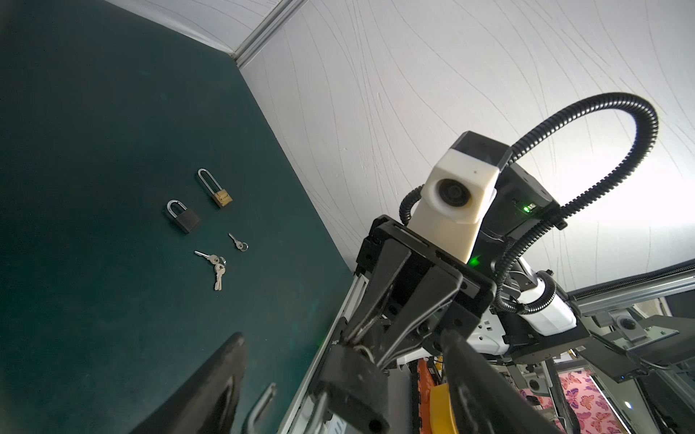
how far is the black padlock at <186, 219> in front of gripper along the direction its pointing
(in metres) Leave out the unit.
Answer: 0.264
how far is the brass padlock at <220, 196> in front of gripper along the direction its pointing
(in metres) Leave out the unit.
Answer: 0.343
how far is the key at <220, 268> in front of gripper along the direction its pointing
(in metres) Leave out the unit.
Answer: 0.252
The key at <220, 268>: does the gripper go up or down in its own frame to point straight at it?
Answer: down
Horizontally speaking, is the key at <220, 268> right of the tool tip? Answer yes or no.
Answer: no
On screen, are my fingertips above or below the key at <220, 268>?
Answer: below
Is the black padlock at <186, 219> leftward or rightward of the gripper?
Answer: left
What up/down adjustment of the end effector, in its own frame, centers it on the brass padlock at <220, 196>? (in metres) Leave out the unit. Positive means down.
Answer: 0.092
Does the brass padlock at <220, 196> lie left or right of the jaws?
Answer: left
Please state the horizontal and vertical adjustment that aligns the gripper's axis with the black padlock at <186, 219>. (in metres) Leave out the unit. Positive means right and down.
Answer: (-0.231, 0.092)
